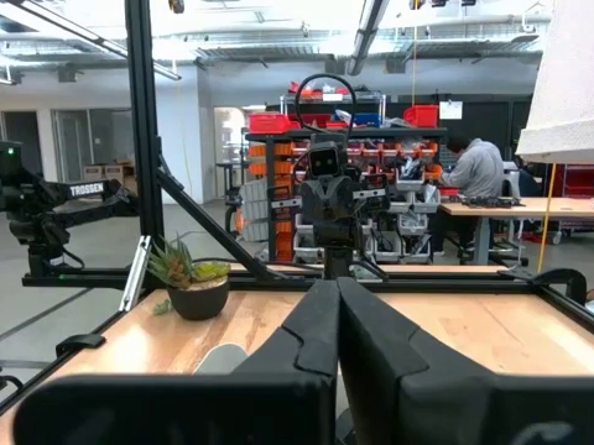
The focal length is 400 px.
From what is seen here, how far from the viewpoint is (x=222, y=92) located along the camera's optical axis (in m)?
4.982

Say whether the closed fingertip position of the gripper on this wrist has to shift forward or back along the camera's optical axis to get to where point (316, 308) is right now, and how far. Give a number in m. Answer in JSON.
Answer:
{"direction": "back", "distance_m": 0.026}

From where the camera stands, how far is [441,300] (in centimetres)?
70.9

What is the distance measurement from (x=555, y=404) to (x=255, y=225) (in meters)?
2.814

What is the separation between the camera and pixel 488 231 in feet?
8.068

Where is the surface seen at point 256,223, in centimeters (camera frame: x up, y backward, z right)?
(-0.5, -281.9, -28.3)

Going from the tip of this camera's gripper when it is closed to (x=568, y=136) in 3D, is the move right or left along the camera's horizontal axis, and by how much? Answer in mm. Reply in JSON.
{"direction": "right", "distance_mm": 132}

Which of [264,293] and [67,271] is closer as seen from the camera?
[264,293]

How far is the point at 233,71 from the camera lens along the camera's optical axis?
4.954m

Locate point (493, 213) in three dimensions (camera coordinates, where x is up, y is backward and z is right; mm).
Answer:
(50, -2203, 1077)

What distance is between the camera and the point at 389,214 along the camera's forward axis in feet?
7.626

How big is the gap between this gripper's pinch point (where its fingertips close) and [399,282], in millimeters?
682

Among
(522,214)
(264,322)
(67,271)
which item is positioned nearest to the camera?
(264,322)

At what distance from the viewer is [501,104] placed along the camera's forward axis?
397.1 cm

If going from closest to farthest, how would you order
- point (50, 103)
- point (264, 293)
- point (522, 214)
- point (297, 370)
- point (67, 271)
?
point (297, 370) < point (264, 293) < point (67, 271) < point (522, 214) < point (50, 103)

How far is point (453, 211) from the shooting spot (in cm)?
221.3

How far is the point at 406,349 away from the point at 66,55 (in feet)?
18.917

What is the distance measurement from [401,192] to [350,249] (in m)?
1.607

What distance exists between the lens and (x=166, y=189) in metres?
0.747

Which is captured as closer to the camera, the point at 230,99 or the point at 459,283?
the point at 459,283

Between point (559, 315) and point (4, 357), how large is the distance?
2.523 metres

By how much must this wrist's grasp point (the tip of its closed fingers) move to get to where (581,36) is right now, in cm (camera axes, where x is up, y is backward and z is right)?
(11.7, -10.0, 13.9)

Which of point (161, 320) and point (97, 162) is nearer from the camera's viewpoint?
point (161, 320)

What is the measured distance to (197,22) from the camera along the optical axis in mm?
4300

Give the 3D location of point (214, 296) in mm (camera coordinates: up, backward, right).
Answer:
(-115, -626, -129)

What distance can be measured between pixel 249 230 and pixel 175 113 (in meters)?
2.712

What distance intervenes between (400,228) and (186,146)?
3.465 m
